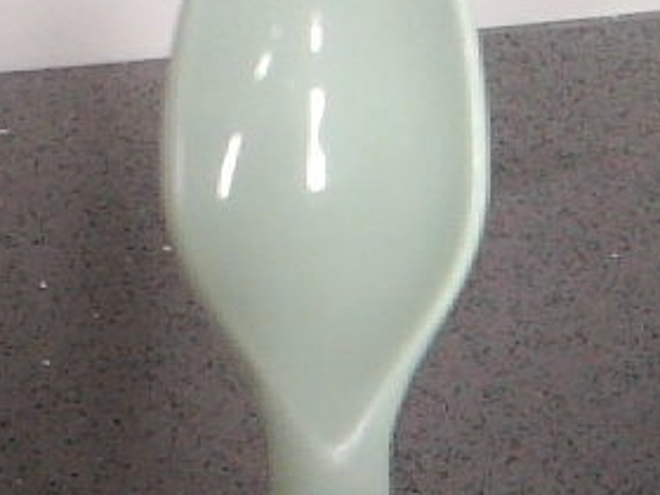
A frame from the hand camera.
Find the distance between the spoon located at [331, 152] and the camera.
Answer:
Roughly 12.6cm from the viewpoint.
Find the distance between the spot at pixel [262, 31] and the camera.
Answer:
Roughly 12.8cm from the viewpoint.
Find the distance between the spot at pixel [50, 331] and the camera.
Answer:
Roughly 42.9cm from the viewpoint.
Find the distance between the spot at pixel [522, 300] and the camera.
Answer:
Roughly 46.6cm from the viewpoint.
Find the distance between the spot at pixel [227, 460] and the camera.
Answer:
Roughly 40.7cm from the viewpoint.
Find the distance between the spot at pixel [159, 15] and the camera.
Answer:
Roughly 52.2cm from the viewpoint.
